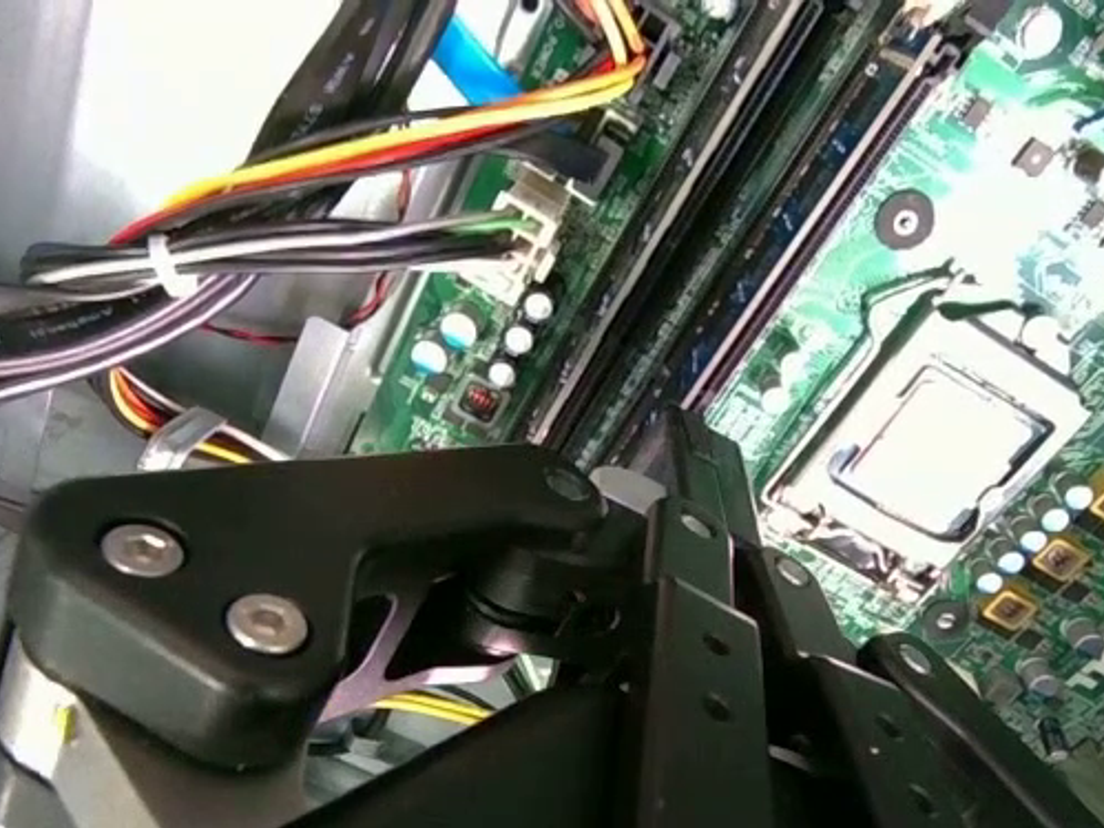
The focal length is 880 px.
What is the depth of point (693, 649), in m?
0.09
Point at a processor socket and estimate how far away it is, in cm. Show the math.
Location: (956, 415)
Edge pixels: (822, 553), (1018, 345)
Apparent span = sqrt((1018 - 822)^2 + (553 - 345)^2) = 286 px
Physical span: about 6.6 cm
Distance = focal length * physical span / apparent span = 880 * 6.6 / 286 = 20.3 cm
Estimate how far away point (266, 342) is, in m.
0.22
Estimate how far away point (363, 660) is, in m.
0.10
